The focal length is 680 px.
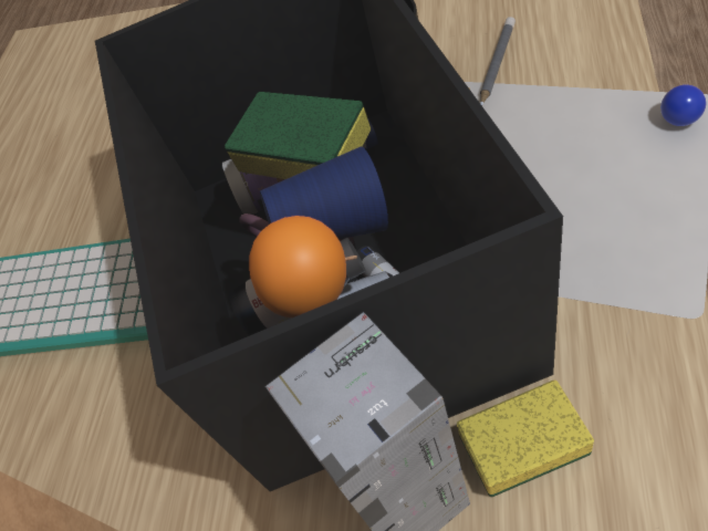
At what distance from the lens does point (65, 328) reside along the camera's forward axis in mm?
701

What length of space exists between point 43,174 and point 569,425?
713 mm

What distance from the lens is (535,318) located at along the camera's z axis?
0.493m

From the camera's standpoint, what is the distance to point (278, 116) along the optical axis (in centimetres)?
60.0

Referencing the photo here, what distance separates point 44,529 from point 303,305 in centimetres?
20.0

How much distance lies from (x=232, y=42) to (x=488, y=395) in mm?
412

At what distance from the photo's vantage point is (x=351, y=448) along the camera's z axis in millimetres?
361

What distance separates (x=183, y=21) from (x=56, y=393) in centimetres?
38.9

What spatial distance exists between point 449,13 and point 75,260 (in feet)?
1.817

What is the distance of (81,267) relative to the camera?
0.745 meters

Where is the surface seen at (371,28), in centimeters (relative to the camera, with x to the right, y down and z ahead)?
(1.7, -24.1, 69.3)

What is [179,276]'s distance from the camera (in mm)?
540

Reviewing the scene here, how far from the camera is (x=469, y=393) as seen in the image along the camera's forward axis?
1.822 ft

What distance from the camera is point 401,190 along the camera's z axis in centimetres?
72.7

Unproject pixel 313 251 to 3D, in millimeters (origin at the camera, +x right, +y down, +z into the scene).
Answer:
(-26, -9, 441)

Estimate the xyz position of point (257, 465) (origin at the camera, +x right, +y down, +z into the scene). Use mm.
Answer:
(-76, 156, 527)

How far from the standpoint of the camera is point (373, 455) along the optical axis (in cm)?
36.1
